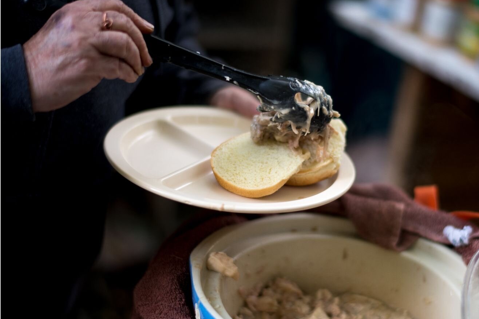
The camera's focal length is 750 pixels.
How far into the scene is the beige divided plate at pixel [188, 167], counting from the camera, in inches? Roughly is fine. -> 30
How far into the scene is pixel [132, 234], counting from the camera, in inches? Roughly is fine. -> 57
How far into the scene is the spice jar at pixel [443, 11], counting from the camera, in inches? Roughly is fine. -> 53
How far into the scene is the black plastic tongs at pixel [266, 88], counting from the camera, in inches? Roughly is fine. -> 29
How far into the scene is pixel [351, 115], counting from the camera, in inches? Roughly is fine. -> 66
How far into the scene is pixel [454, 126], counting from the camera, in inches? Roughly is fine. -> 56
